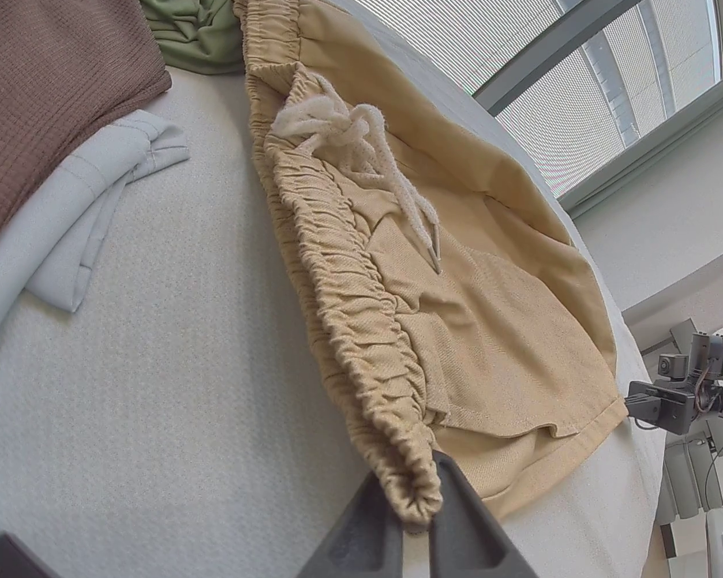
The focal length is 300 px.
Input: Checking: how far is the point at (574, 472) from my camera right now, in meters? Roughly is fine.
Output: Approximately 0.16 m.
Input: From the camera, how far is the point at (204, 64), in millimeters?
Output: Approximately 142 mm.
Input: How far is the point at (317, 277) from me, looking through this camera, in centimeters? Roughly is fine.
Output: Approximately 9 cm.
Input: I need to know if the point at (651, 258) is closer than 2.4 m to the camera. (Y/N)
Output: Y.
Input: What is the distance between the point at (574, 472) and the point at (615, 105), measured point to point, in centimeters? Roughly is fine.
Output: Approximately 198 cm.
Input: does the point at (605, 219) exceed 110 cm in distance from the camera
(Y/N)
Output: Y.
